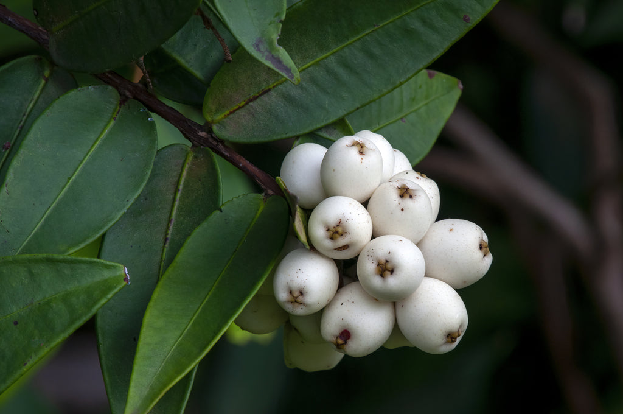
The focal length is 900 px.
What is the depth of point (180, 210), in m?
0.161
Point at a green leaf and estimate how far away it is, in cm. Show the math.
Location: (412, 113)
Endpoints: (356, 129), (462, 87)
Apparent size = √((462 - 356)² + (129 - 87)²) = 114 px
Real size ≈ 2.4 cm
Depth = focal length × real size / apparent size = 900 × 2.4 / 114 = 18.9 cm
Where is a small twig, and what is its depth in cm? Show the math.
Location: (215, 32)
Endpoints: (198, 7), (231, 60)
Apparent size = √((231 - 198)² + (60 - 7)²) = 62 px
Real size ≈ 1.1 cm
Depth = focal length × real size / apparent size = 900 × 1.1 / 62 = 16.0 cm
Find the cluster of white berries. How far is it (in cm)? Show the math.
Location: (366, 259)
Endpoints: (333, 366), (398, 151)
Apparent size = √((398 - 333)² + (366 - 151)²) = 225 px
Real size ≈ 3.8 cm
Depth = focal length × real size / apparent size = 900 × 3.8 / 225 = 15.2 cm
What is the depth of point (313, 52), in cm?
16.3
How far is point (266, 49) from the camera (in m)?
0.139
